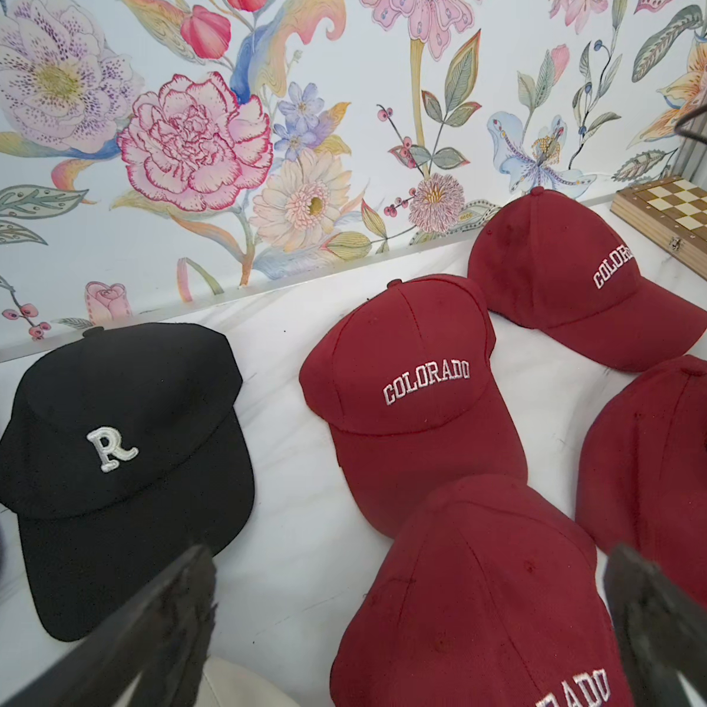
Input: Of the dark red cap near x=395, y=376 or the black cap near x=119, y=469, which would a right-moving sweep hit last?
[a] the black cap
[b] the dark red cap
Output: b
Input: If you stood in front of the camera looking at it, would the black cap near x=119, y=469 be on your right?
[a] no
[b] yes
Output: b
